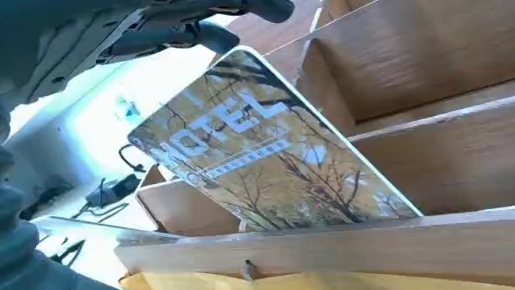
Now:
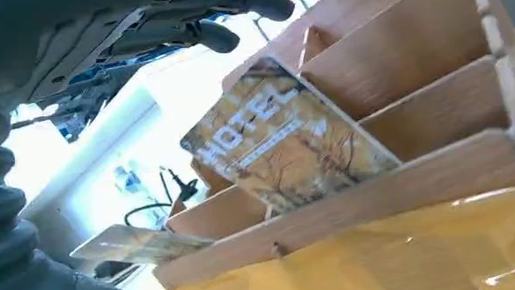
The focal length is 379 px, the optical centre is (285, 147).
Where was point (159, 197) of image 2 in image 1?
hidden
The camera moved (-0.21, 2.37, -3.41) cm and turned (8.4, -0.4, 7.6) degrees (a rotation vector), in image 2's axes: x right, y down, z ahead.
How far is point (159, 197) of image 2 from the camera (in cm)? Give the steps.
Match in image 1: hidden, so can't triangulate
Depth: about 96.8 cm
